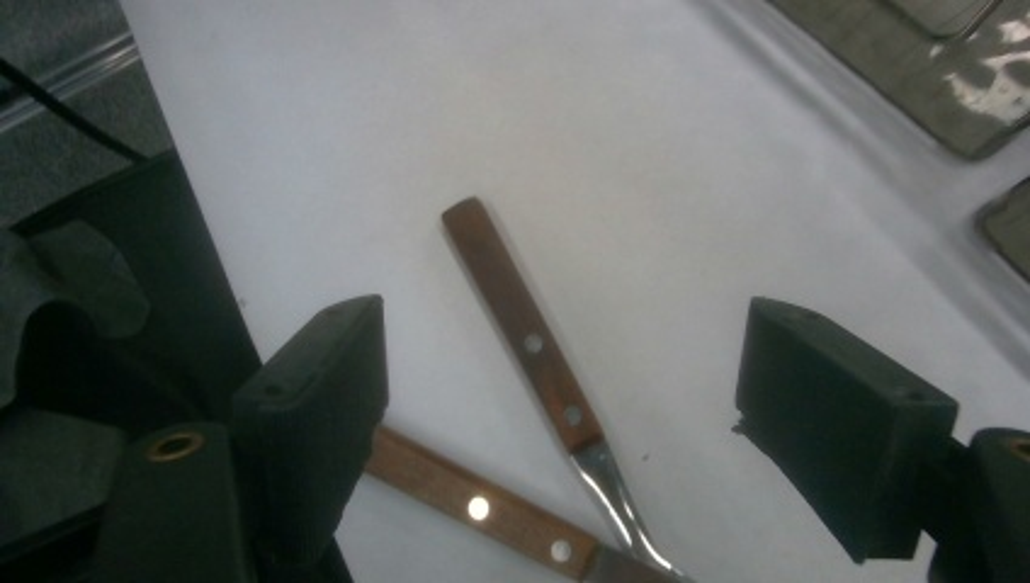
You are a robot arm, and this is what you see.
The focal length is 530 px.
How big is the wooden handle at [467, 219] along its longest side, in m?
about 0.098 m
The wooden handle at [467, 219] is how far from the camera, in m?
about 0.196 m
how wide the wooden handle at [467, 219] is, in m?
about 0.014 m
